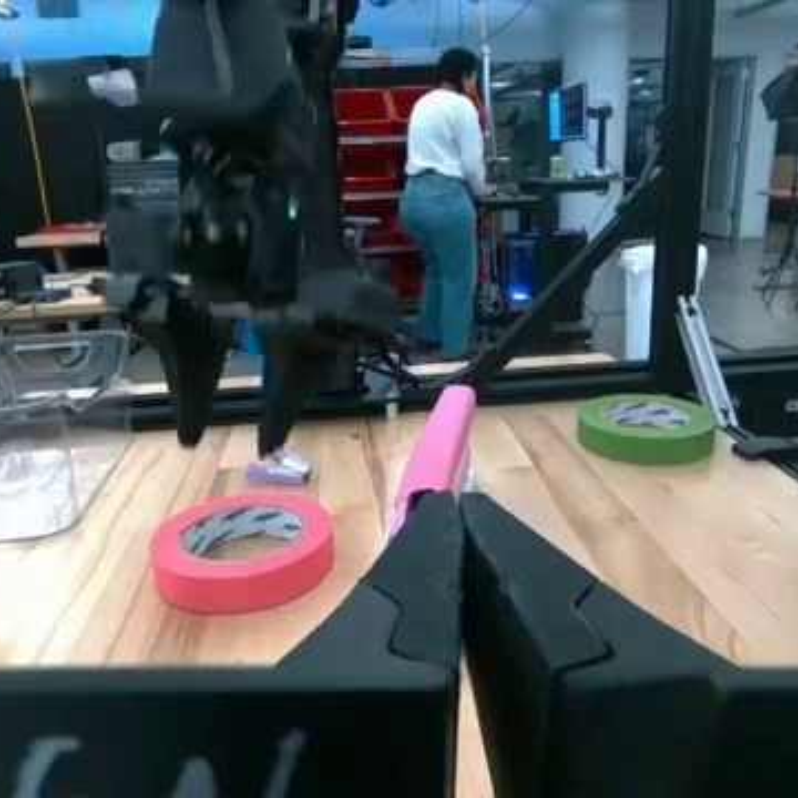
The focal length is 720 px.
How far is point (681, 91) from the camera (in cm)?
69.5
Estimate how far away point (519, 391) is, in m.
0.786
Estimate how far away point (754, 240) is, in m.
5.051
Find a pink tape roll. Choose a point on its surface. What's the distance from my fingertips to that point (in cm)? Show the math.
Where the fingertips would meet: at (462, 531), depth ≈ 11.0 cm
Pink tape roll: at (220, 588), depth ≈ 43.0 cm
Forward = object depth − fingertip depth = 43.0 − 11.0 = 32.0 cm
Right of the fingertips ≈ -11.5 cm
Down from the fingertips ≈ 9.0 cm
Straight-line distance = √(forward² + right² + down²) = √(32.0² + (-11.5)² + 9.0²) = 35.2 cm
